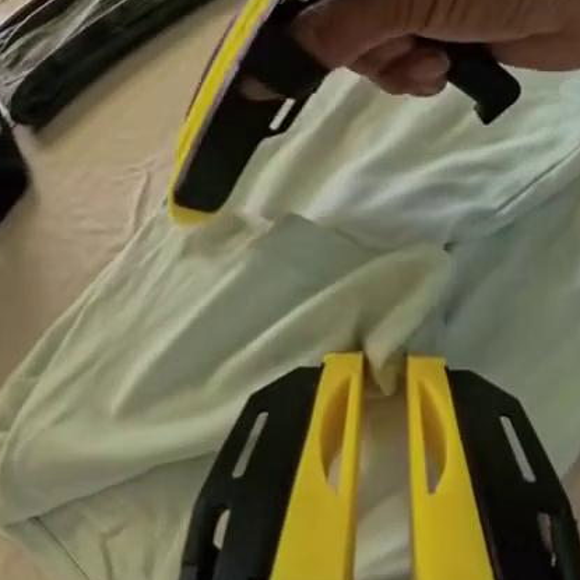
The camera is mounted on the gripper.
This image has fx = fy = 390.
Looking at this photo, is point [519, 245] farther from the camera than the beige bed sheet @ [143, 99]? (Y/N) N
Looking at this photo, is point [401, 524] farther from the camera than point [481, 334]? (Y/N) N
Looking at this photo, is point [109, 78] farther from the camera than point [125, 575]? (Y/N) Y
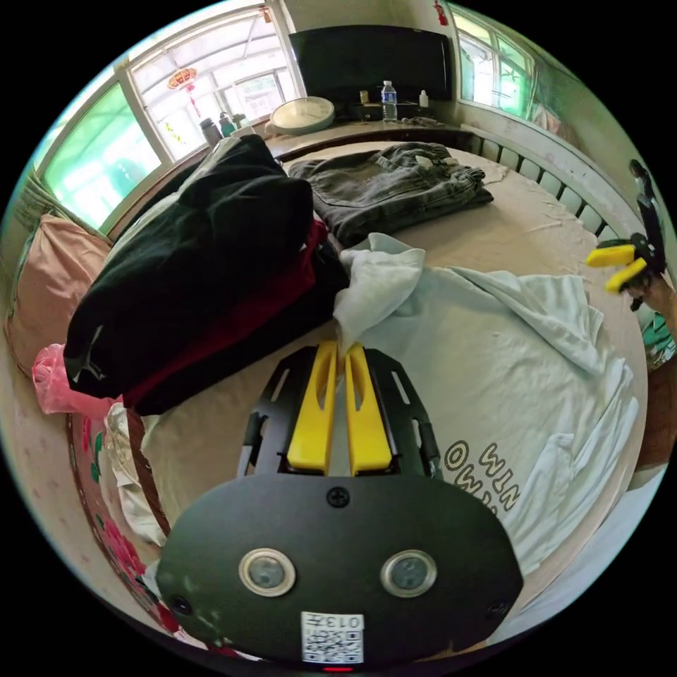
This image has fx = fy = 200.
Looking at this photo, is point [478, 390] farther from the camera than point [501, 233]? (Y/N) N
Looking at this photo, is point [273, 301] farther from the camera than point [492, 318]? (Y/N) N
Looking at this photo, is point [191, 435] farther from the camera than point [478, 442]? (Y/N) Y
